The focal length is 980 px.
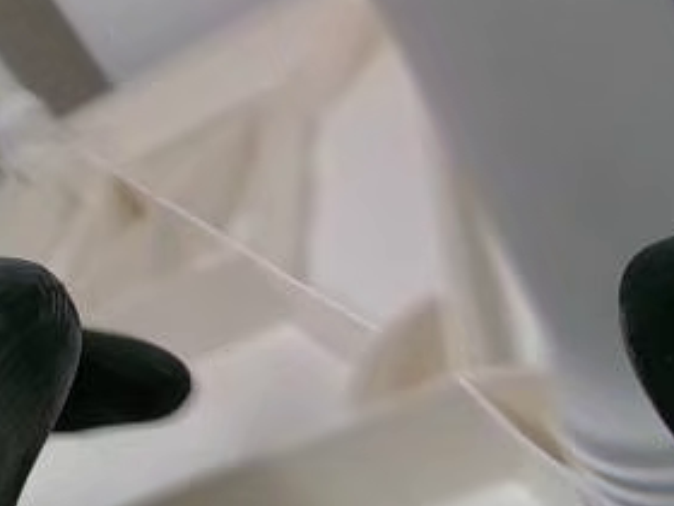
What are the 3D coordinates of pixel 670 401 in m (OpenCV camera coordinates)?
(0.031, 0.014, 0.096)

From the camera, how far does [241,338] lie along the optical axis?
0.33m

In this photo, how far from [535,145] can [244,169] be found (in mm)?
295

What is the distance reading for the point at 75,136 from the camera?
58.7 centimetres

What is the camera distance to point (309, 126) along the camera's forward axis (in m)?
0.43

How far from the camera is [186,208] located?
1.368ft

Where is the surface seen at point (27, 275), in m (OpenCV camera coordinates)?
(-0.030, 0.002, 0.095)

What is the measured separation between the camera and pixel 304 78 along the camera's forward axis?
49.2 centimetres

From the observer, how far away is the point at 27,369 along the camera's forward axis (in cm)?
8.6

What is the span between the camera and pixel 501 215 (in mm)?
147

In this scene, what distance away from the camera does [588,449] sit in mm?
168

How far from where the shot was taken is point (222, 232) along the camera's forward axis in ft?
1.24

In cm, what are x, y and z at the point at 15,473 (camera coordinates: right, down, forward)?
(-2.8, 1.9, 8.6)
